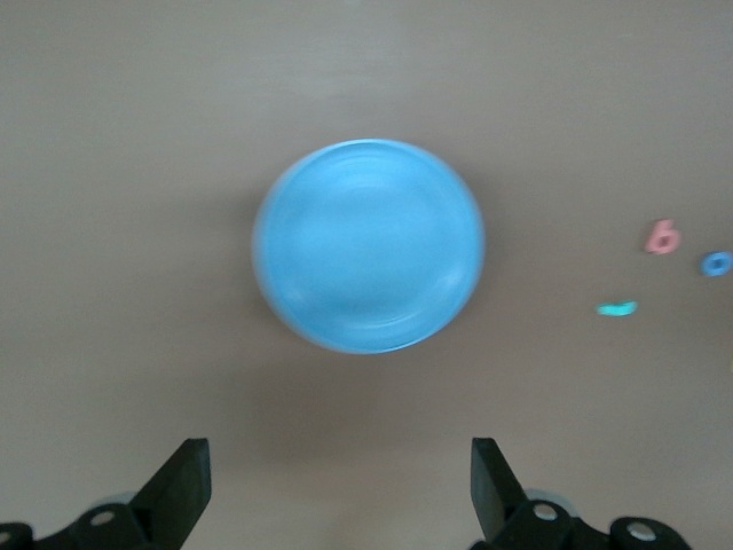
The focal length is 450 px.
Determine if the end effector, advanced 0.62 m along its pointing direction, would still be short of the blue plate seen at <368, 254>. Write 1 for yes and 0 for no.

0

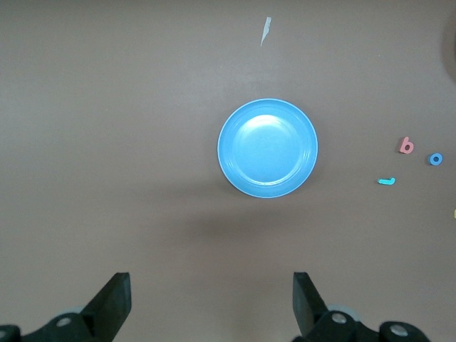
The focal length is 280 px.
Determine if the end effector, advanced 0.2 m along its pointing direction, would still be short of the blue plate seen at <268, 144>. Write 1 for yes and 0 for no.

1

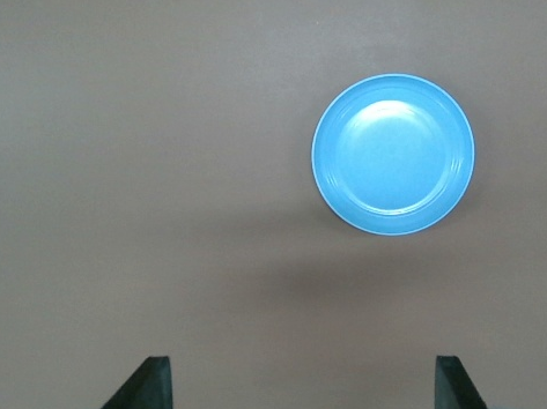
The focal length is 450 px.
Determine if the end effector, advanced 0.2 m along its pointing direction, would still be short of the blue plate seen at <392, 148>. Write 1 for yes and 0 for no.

1

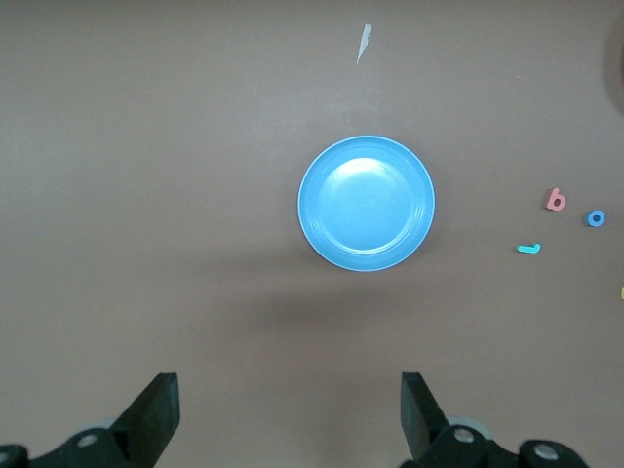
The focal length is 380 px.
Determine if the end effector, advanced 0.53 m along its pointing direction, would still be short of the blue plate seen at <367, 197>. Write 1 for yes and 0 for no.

0

